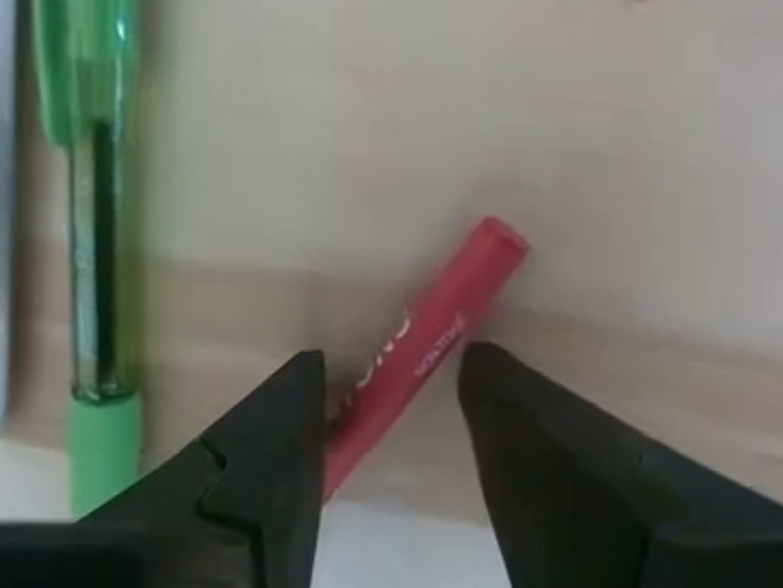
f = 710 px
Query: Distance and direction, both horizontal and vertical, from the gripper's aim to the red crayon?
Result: 0.1 in to the right; 0.5 in up
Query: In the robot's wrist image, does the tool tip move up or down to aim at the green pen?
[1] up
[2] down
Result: 1
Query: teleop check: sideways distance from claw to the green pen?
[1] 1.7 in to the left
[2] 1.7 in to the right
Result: 1
